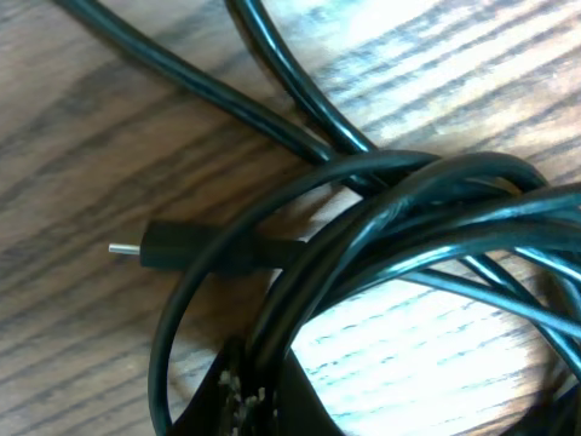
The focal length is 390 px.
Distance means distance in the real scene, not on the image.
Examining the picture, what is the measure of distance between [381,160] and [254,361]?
1.90 inches

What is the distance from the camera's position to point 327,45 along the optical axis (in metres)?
0.08

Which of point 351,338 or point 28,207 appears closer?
point 28,207

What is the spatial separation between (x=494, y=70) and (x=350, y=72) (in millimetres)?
31

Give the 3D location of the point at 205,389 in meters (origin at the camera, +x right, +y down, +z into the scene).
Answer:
(-0.015, 0.029, 0.066)

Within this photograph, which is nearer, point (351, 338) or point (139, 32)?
point (139, 32)

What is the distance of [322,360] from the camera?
10.3cm

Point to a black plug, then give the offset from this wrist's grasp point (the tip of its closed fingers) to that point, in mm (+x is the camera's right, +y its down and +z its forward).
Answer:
(190, 247), offset (-14, -27, -10)

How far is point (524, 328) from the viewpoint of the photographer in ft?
0.35

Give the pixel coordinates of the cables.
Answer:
(456,231)

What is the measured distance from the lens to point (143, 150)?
81 mm

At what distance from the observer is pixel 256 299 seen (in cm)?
9.5

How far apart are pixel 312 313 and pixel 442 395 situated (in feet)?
0.18

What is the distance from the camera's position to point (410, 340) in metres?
0.10

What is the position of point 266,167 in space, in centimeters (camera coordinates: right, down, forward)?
(-0.5, -1.1, 8.5)

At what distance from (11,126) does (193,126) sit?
0.04 meters

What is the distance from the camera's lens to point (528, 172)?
0.09 meters

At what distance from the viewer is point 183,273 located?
8.5 centimetres
